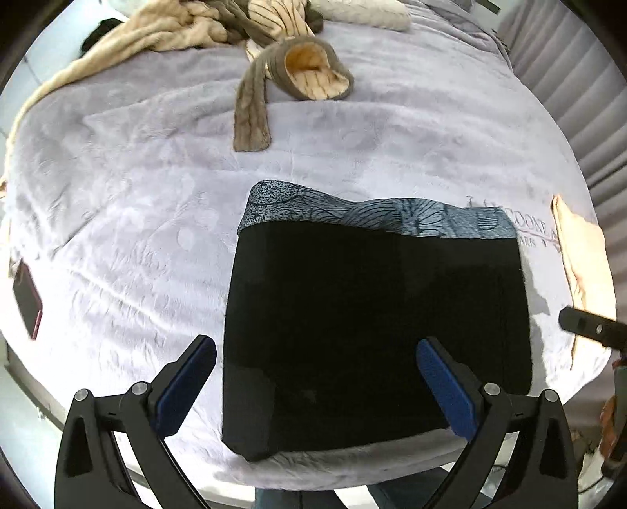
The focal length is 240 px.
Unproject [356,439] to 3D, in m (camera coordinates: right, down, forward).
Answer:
(0.035, 0.146, 0.162)

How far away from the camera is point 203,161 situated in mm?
276

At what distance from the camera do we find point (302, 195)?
204mm

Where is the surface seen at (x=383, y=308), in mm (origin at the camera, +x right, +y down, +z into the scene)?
(55, 35, 187)

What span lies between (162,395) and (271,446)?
148 mm

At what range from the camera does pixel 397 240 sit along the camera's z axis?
205 millimetres

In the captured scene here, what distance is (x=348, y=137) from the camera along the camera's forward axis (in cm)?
28.4

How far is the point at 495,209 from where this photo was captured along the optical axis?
0.734 ft

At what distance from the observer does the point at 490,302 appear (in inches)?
7.54

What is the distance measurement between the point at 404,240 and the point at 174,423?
0.209m

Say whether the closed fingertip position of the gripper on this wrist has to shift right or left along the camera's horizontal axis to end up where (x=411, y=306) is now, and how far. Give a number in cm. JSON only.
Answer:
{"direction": "right", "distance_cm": 8.1}

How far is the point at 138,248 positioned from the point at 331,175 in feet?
0.820

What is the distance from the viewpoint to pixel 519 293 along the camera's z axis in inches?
7.64

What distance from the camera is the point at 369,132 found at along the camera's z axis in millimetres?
284

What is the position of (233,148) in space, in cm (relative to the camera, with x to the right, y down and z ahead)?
(-10.8, -15.5, 28.0)

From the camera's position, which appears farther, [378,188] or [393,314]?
[378,188]

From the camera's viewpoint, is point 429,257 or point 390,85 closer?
point 429,257

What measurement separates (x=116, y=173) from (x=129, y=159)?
0.028m

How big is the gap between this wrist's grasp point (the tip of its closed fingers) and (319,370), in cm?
6.1

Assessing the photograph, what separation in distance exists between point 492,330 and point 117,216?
0.457 metres

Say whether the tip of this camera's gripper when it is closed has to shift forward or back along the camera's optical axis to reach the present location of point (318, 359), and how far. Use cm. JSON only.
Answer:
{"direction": "forward", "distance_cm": 4.3}

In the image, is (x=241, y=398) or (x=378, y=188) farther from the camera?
(x=378, y=188)

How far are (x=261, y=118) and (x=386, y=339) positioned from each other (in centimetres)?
30.0

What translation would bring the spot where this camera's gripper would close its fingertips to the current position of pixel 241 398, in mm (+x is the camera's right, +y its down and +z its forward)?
(-58, 71, 34)

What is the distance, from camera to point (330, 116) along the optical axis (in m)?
0.281
